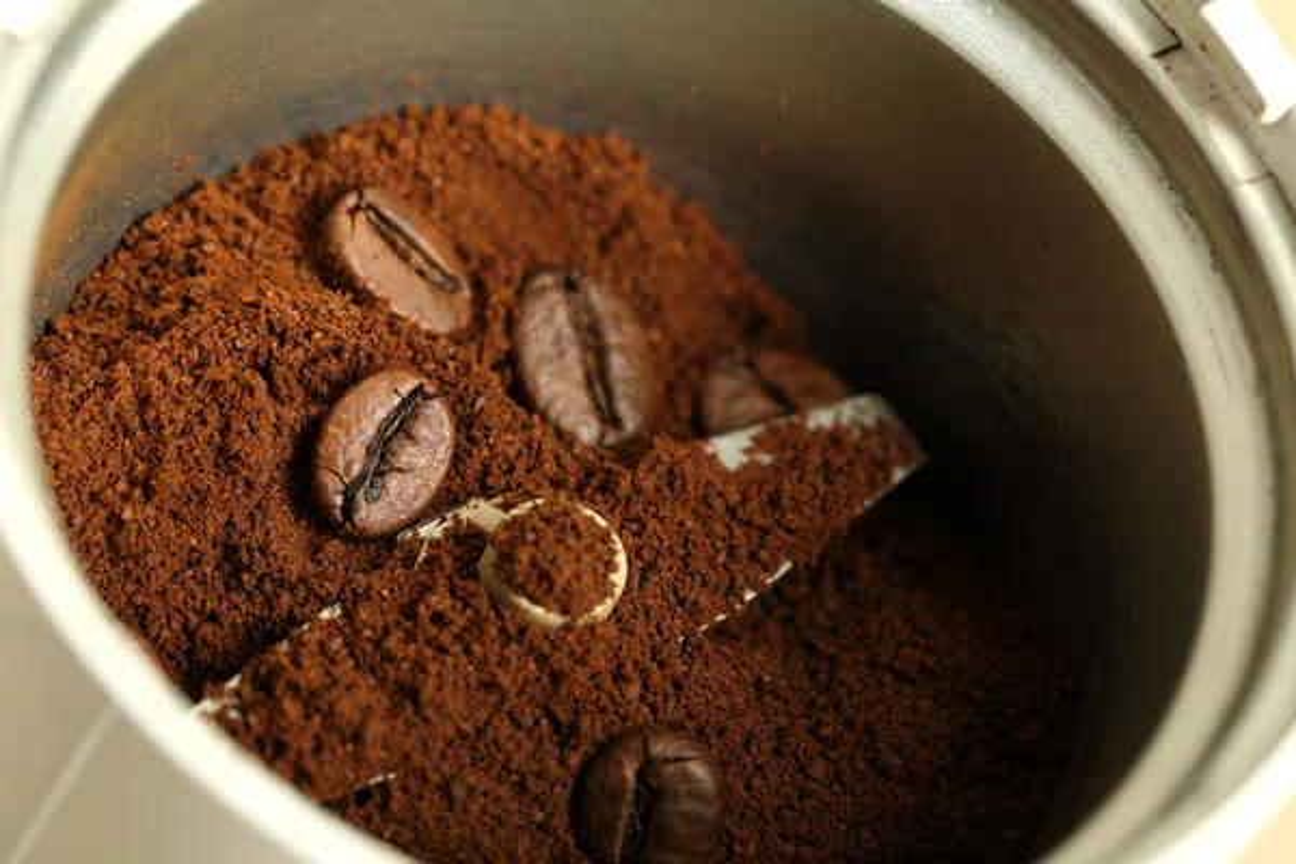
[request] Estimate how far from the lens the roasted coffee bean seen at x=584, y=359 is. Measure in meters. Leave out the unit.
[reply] 0.13
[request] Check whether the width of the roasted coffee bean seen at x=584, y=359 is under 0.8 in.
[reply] yes
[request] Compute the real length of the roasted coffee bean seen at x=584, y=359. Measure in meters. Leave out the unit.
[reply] 0.01
